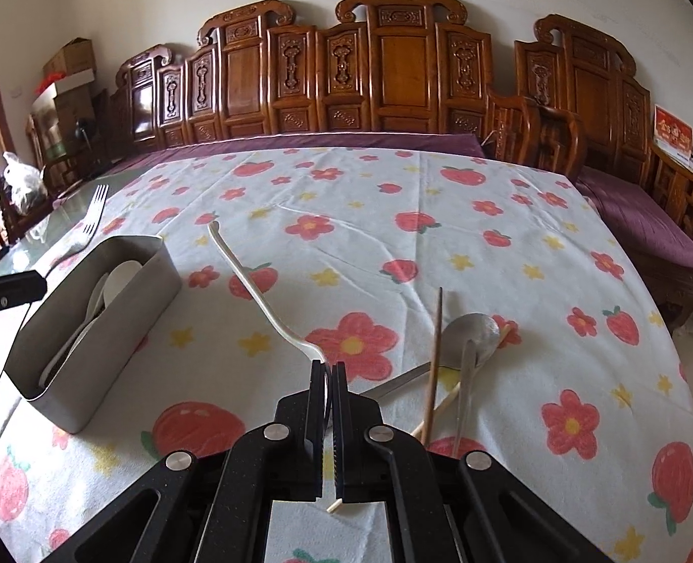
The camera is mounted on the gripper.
The spot at pixel 76,369 appears at a camera distance of 6.4 inches.
Comparing the spot at pixel 366,388 with the spot at pixel 286,194, the nearer to the camera is the spot at pixel 366,388.
Looking through the camera, the spot at pixel 106,262 is about 11.5 inches away.
Between the spot at pixel 546,411 and the spot at pixel 423,168, the lens is nearest to the spot at pixel 546,411.
Measured from the camera, the spot at pixel 239,412 is 7.5 inches away.
The segment joining the spot at pixel 546,411 and the spot at pixel 106,262 has a length of 18.1 inches.
